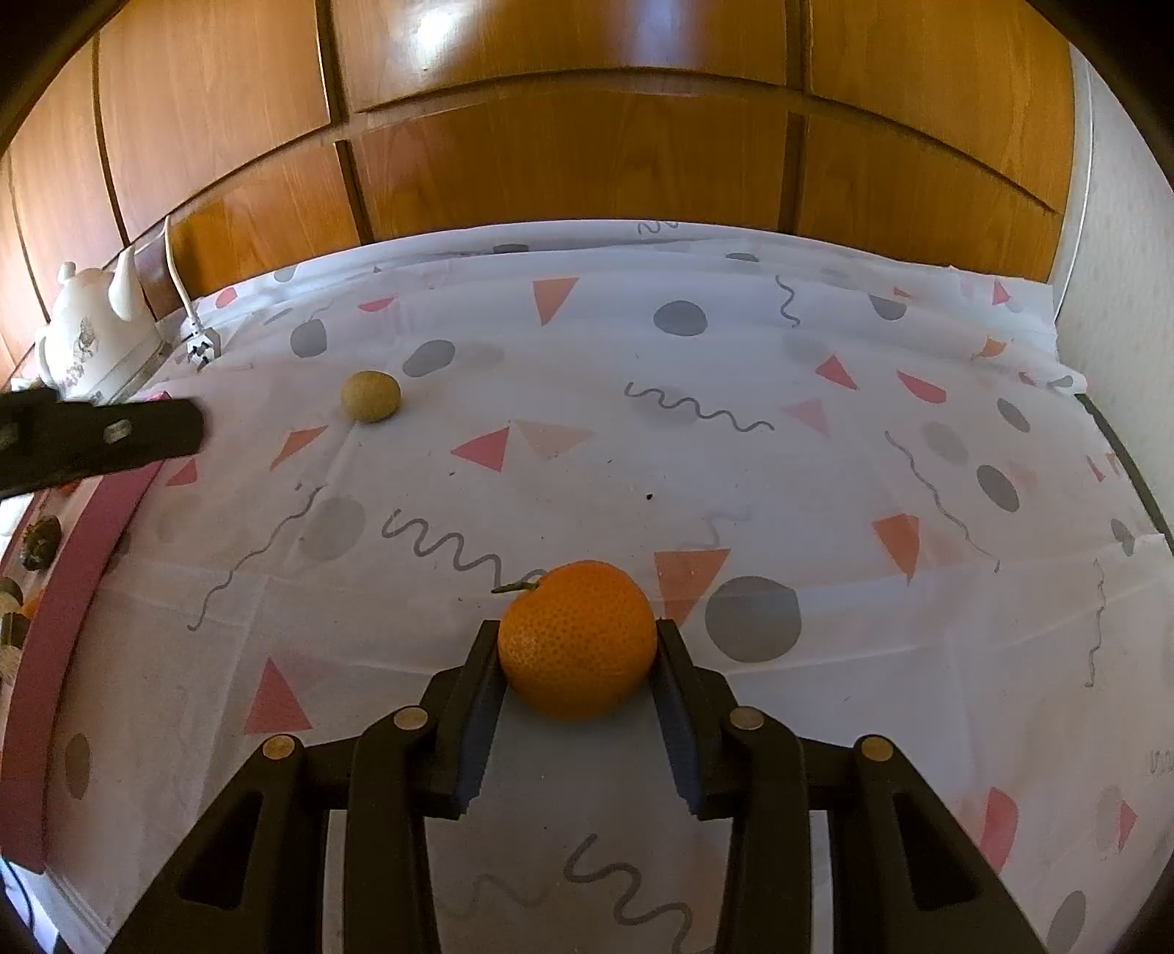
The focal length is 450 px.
How wide must the gripper open to fit around the orange at pixel (577, 641) (cm)? Format: JSON
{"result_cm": 3.7}

camera to the orange at pixel (577, 641) distance pls
Answer in cm. Format: JSON
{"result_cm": 9.2}

Depth reading at the yellow fruit at pixel (368, 392) (cm)? Format: JSON
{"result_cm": 18.6}

